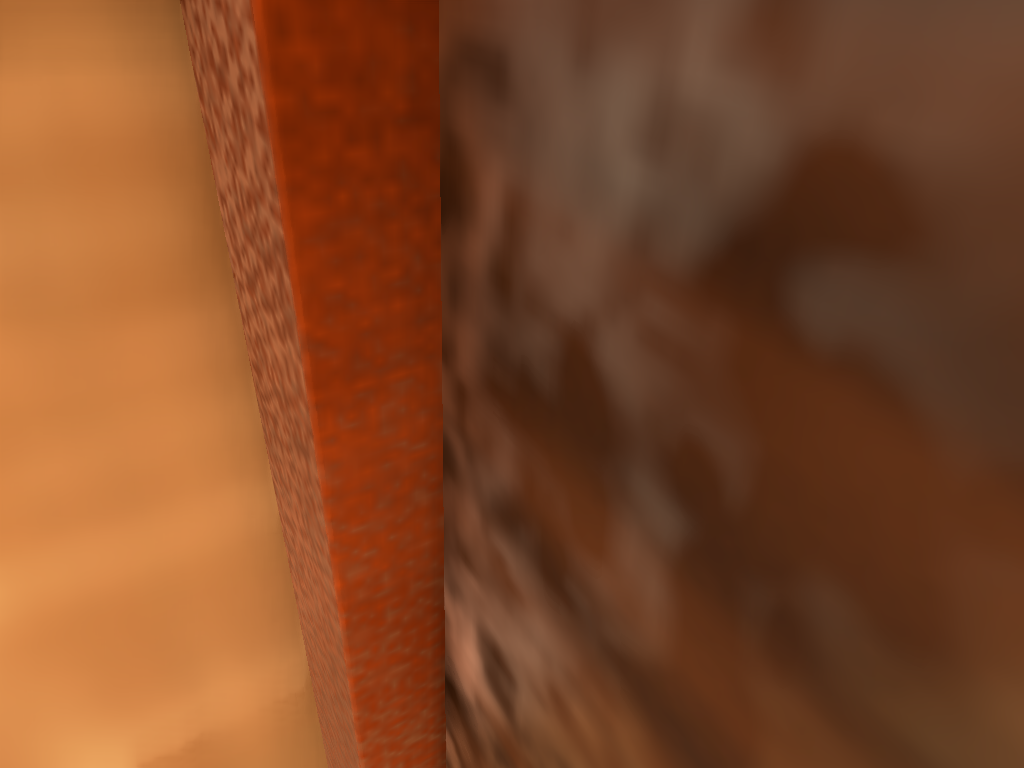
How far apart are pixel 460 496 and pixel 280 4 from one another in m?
0.123

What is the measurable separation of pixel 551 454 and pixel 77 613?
26.2cm

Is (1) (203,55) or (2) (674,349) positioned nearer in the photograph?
(2) (674,349)

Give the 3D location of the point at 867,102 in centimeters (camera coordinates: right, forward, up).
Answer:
(3.5, 6.7, 2.8)

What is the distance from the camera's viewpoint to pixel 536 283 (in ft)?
0.417

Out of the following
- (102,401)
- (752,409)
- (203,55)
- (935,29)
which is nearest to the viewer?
(935,29)

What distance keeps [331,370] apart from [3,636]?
0.232 m

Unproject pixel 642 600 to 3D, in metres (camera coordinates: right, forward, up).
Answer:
(0.024, 0.125, -0.040)

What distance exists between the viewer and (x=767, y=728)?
0.105 meters

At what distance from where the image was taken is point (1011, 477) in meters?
0.065

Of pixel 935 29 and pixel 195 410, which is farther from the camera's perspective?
pixel 195 410

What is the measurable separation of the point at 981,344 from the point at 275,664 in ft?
1.284

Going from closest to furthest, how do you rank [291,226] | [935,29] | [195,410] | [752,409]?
[935,29], [752,409], [291,226], [195,410]

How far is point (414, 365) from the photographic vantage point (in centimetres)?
17.1

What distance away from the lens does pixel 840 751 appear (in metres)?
0.093

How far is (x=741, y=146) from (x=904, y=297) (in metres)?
0.026

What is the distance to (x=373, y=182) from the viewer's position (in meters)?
0.141

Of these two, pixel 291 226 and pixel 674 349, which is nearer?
pixel 674 349

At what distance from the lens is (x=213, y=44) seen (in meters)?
0.146

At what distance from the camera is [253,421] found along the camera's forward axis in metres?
0.293

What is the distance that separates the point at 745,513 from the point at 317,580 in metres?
0.163

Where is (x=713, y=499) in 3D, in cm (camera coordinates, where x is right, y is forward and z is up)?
(3.0, 10.1, -1.7)

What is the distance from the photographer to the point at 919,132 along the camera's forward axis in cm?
6.4
